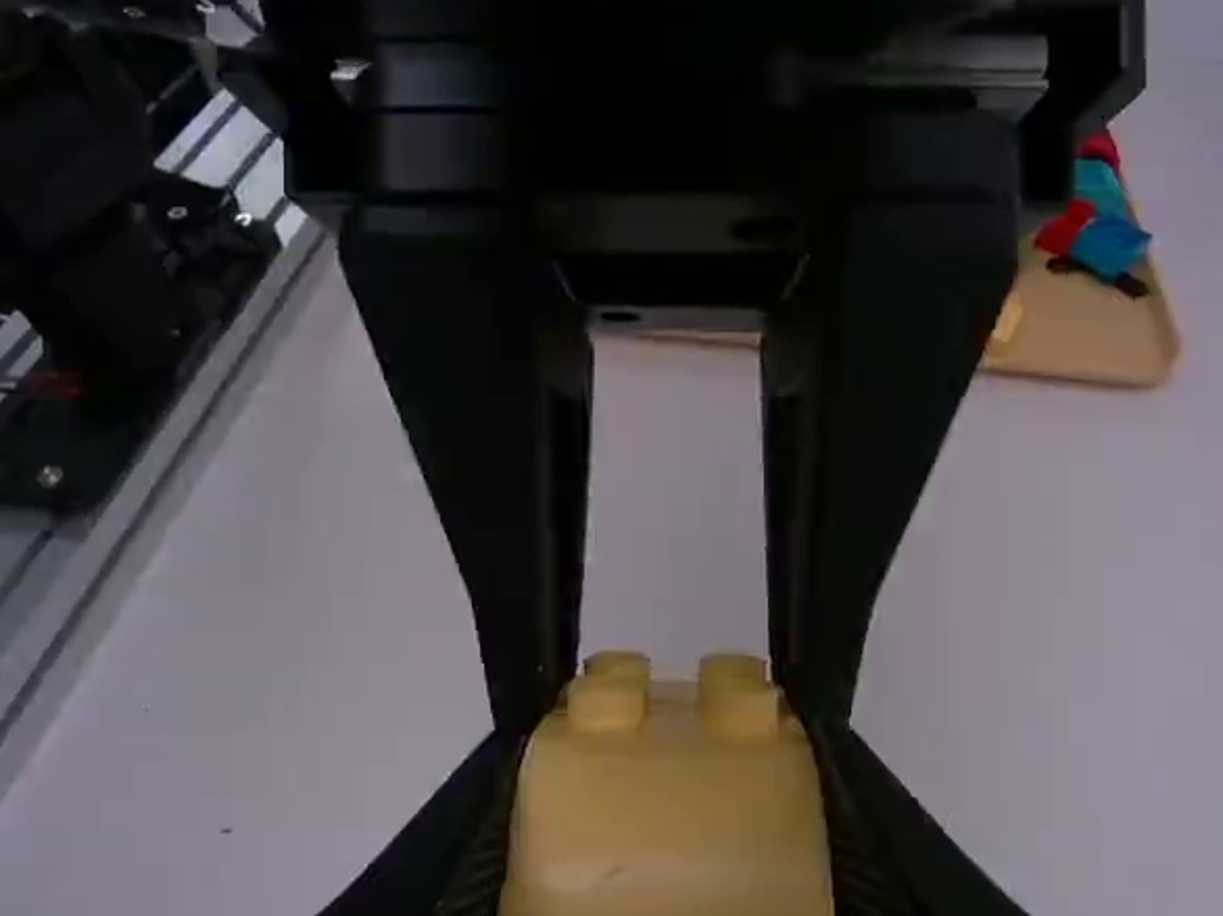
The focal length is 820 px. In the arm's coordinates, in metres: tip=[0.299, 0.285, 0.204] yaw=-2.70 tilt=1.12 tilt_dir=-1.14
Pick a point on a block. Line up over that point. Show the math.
Block: at (668, 850)
Where the gripper would land: (676, 772)
Gap right in the picture: about -0.001 m
Gap up in the picture: about -0.012 m
Picture right, in the arm's axes = (cos(yaw), sin(yaw)) = (cos(-2.70), sin(-2.70)) = (-0.904, -0.427)
Picture up, in the arm's axes = (-sin(yaw), cos(yaw)) = (0.427, -0.904)
Move = gap right * picture right + gap up * picture up = -0.001 * (-0.904, -0.427) + (-0.012) * (0.427, -0.904) = (-0.004, 0.011) m
Target = tip + move = (0.299, 0.285) + (-0.004, 0.011) = (0.295, 0.296) m
Distance to move = sqrt((-0.004)^2 + 0.011^2) = 0.012 m
Lined up already (within 0.02 m)? 0.012 < 0.02, so yes
